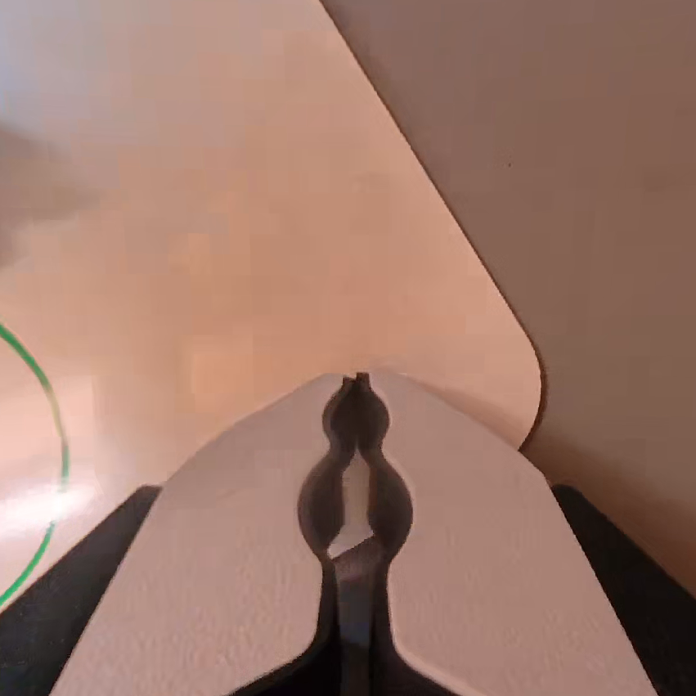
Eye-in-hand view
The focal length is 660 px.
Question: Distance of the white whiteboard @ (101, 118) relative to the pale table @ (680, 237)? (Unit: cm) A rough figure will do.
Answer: 14

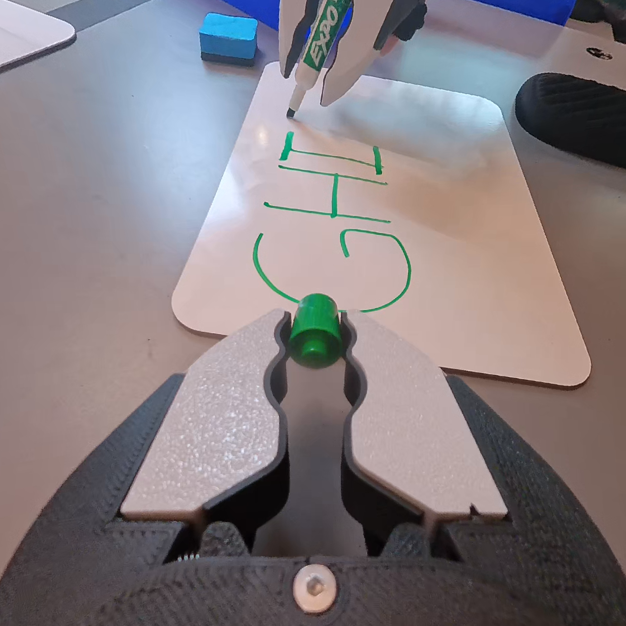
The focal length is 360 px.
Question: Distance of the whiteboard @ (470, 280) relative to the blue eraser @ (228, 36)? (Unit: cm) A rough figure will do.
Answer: 31

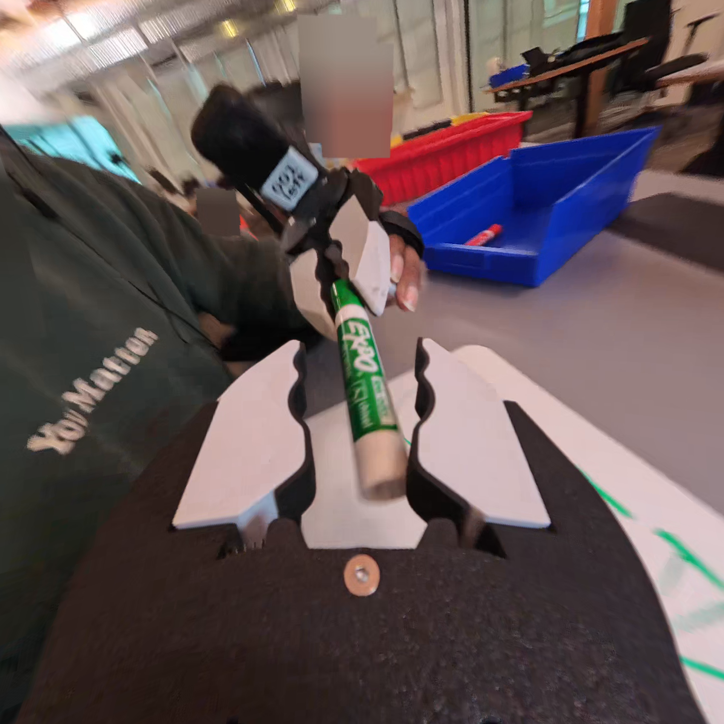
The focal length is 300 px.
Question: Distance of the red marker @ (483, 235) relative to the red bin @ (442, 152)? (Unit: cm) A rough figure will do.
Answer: 36

